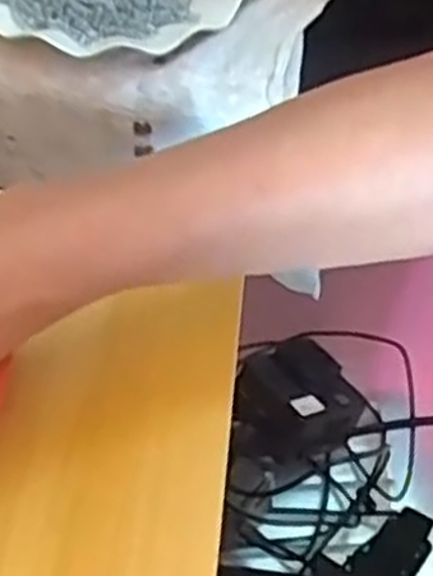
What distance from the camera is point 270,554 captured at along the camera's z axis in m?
0.652

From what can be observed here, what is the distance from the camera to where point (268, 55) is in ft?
1.785

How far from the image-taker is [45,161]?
0.558 m

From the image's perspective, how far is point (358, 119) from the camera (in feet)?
1.080

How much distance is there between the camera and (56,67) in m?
0.528

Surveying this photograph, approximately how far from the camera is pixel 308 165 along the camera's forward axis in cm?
31.9

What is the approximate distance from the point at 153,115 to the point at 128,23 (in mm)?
62

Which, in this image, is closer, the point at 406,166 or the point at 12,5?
the point at 406,166

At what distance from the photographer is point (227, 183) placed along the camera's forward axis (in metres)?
0.311

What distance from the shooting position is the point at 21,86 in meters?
0.533

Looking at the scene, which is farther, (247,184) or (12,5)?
(12,5)

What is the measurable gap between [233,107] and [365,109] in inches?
8.28

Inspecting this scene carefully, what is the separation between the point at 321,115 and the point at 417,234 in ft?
0.202

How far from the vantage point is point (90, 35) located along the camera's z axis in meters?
0.537

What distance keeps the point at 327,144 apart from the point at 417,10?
0.531m

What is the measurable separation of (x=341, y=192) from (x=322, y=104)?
3.8 cm

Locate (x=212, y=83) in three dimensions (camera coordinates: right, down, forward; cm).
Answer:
(-0.2, -12.3, 53.3)

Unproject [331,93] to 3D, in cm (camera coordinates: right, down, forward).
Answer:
(4.4, -7.4, 33.9)

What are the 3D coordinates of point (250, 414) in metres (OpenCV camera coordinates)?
(0.026, 0.092, 0.678)

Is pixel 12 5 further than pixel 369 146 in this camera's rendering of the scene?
Yes

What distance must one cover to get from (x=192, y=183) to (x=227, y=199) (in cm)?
1.4
